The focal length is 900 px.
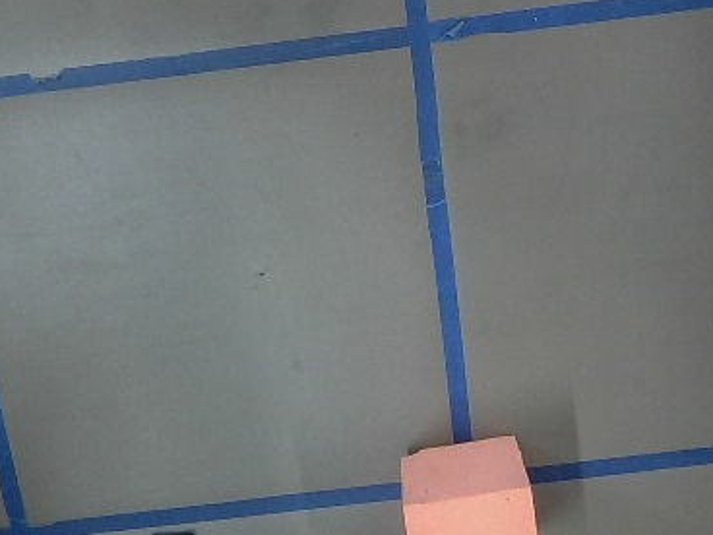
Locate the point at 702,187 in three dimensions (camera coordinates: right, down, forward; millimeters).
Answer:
(172, -40, 438)

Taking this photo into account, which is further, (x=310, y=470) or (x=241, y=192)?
(x=310, y=470)

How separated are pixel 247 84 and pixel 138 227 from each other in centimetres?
9.1

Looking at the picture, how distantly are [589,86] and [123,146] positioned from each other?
0.754 feet

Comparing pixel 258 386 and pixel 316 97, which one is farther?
pixel 258 386

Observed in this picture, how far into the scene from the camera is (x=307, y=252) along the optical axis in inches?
17.96

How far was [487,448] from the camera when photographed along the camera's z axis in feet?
1.532

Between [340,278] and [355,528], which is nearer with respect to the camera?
[340,278]

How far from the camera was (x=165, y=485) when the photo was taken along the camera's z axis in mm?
493

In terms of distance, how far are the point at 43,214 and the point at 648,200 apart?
301 mm

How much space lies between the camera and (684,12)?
41.7cm

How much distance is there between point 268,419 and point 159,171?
0.461 ft

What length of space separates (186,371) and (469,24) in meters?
0.227

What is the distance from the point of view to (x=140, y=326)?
1.543 feet

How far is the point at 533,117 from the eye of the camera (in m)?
0.433

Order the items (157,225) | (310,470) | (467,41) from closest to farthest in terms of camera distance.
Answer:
(467,41) → (157,225) → (310,470)

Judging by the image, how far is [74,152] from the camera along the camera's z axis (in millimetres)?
449

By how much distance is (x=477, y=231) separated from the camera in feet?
1.474

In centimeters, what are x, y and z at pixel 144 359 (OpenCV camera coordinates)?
(-10.9, 4.7, 47.5)

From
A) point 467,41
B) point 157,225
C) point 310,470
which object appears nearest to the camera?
point 467,41

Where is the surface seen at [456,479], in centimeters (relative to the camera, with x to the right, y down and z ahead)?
(4.8, 10.3, 44.1)

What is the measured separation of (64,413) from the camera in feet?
1.590

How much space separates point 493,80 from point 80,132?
0.666 ft
